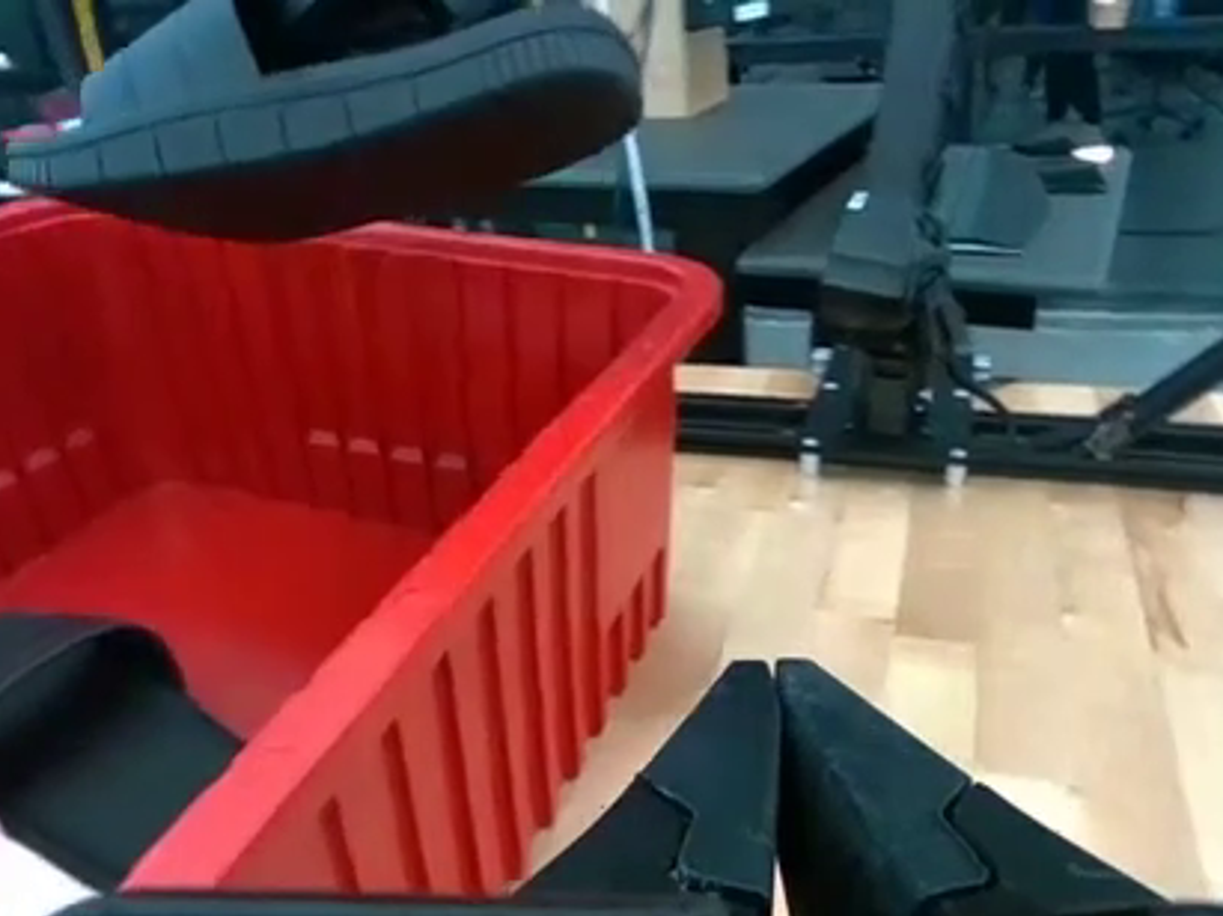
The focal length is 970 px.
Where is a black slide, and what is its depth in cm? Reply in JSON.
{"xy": [46, 718], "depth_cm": 43.4}
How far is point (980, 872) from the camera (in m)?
0.062
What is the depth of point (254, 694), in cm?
52.9
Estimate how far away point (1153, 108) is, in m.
3.268
